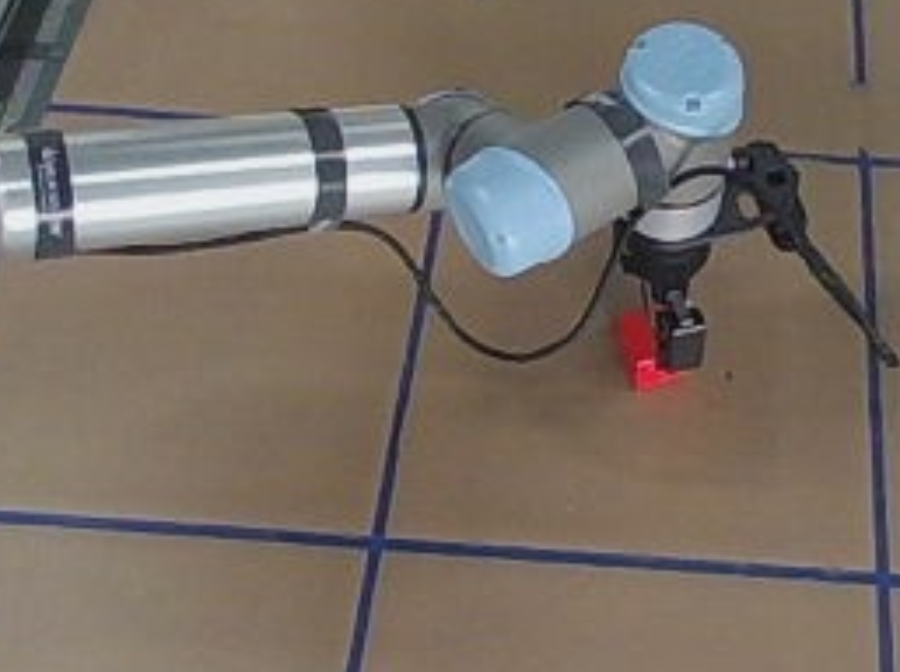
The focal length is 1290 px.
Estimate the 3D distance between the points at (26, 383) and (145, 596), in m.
0.227
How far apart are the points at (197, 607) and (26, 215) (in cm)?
40.2
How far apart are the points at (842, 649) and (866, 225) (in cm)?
38.7
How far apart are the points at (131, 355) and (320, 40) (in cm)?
37.8
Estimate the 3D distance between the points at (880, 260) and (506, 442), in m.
0.376
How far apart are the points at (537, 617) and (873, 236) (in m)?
0.456
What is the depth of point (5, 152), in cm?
73.7
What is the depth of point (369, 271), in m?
1.167
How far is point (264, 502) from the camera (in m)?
1.046
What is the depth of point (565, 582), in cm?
100.6
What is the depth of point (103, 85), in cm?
128.9
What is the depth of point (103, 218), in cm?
75.9
